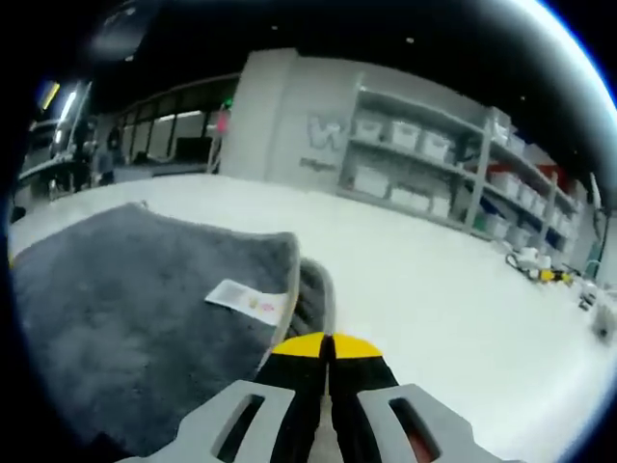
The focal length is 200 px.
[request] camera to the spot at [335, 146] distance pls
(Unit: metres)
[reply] approx. 2.294 m
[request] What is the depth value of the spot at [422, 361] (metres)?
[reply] approx. 0.120 m
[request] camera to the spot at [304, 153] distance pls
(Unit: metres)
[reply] approx. 2.358 m
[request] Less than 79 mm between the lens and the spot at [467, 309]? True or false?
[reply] false
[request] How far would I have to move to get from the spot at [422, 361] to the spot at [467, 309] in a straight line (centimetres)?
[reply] approx. 12.8 cm
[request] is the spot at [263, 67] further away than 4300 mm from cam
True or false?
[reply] false
